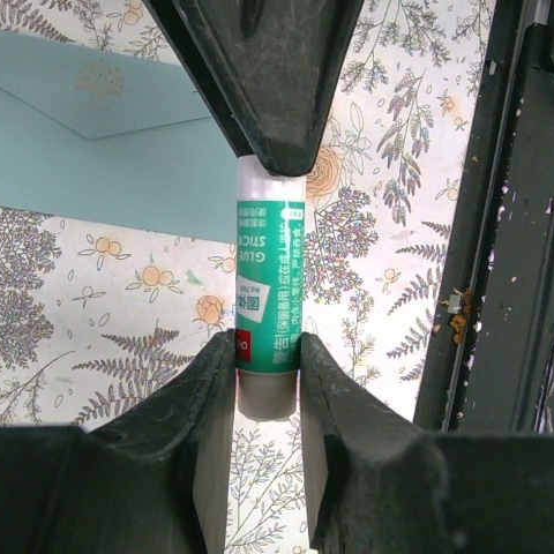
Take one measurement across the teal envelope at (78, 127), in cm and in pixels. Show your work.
Physical span ≈ 11.0 cm
Endpoints: (63, 216), (92, 49)
Span in the image = sqrt((92 - 63)^2 + (216 - 49)^2) = 169 px
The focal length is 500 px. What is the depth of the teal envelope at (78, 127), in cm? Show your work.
Depth = focal length * physical span / span in the image = 500 * 11.0 / 169 = 32.5 cm
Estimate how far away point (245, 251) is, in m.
0.136
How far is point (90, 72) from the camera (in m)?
0.318
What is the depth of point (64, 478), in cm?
3.8
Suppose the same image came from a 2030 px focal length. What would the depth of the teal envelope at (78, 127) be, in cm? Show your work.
Depth = focal length * physical span / span in the image = 2030 * 11.0 / 169 = 132.1 cm
